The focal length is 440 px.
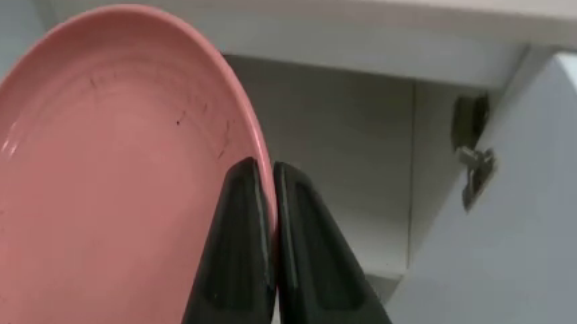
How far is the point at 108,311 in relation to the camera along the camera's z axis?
15.2 centimetres

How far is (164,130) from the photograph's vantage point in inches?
6.18

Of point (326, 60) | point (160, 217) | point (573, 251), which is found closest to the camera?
point (160, 217)

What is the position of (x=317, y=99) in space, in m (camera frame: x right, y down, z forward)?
(0.049, -0.114, 0.829)

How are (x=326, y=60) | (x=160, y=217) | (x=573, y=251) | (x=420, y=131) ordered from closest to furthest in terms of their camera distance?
(x=160, y=217) < (x=573, y=251) < (x=326, y=60) < (x=420, y=131)

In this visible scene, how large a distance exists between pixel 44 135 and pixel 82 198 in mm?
36

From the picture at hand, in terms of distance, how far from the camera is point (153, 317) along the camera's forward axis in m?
0.14

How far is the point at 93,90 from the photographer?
0.561 feet

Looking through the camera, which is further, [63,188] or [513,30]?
[513,30]

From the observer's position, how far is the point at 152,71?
0.16m

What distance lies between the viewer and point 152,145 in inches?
6.24

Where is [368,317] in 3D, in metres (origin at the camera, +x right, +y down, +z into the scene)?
(0.014, 0.029, 0.082)

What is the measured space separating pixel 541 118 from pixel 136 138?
0.830 ft

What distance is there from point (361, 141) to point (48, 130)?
2.043ft

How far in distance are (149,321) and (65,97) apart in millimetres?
100

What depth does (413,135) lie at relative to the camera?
29.82 inches

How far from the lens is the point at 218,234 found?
3.82 inches

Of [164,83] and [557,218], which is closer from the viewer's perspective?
[164,83]

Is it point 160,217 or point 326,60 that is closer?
point 160,217

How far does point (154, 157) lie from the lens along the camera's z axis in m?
0.16

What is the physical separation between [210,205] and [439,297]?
0.35 m

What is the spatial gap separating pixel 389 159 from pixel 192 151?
61.5cm

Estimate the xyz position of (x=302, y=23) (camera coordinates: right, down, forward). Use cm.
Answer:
(0.8, -9.5, 31.1)
